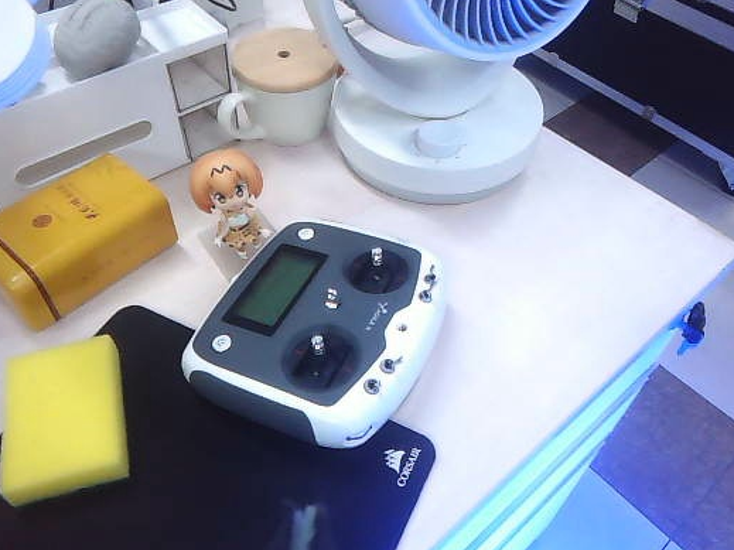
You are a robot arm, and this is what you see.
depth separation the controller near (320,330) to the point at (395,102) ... 6 inches
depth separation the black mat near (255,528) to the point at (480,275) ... 6 inches
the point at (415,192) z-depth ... 23 inches
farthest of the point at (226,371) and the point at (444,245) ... the point at (444,245)
